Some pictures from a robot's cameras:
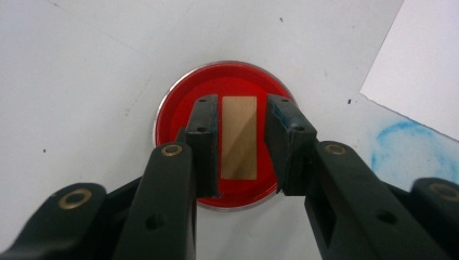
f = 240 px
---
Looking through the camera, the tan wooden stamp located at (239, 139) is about 4 inches away.
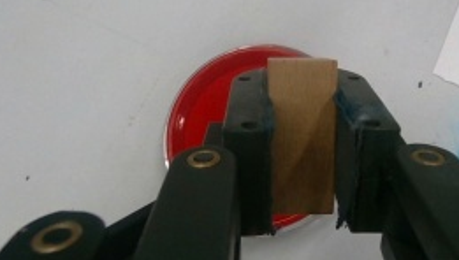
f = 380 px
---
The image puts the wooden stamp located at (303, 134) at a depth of 4 inches.
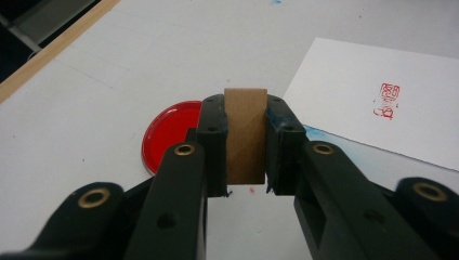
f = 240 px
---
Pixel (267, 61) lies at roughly 10 inches from the camera.
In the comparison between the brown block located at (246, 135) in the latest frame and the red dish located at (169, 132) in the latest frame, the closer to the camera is the brown block.
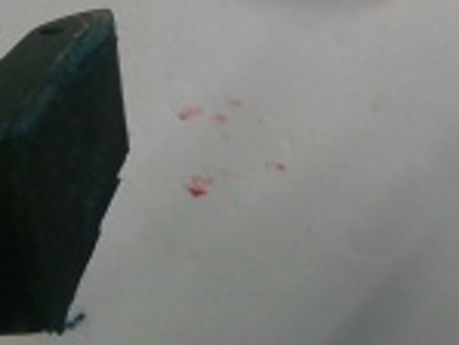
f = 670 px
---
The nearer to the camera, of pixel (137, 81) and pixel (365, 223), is pixel (365, 223).
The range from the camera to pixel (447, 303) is 5 inches.
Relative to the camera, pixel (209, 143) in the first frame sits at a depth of 3 inches.
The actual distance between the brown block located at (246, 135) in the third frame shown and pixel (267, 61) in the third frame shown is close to 7 inches.
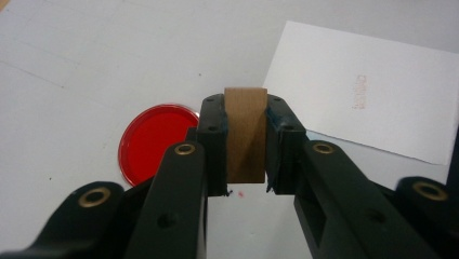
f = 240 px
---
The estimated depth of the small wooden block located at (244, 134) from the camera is 4 inches.
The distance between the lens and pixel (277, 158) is 3 inches.
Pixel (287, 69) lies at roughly 8 inches from the camera.
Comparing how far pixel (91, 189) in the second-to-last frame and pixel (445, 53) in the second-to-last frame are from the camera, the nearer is pixel (91, 189) in the second-to-last frame.
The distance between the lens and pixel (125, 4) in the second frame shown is 8 inches.
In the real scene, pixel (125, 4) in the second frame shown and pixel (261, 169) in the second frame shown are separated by 6 inches, point to point.
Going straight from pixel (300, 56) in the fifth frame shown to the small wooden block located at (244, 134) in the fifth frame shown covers 6 inches.
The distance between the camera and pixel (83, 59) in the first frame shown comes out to 6 inches.
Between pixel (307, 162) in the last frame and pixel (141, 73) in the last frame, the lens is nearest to pixel (307, 162) in the last frame.
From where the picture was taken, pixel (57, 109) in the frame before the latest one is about 3 inches away.
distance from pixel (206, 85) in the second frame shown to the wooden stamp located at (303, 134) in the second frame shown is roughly 3 inches
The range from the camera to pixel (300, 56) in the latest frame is 8 inches.
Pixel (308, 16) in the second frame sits 7 inches from the camera.
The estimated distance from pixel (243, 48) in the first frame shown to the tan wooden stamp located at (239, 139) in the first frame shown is 3 inches.
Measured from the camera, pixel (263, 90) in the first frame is 5 inches away.
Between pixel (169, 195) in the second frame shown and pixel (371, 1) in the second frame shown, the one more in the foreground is pixel (169, 195) in the second frame shown.
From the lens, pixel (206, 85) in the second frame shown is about 6 inches away.
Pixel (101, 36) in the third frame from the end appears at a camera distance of 14 inches.
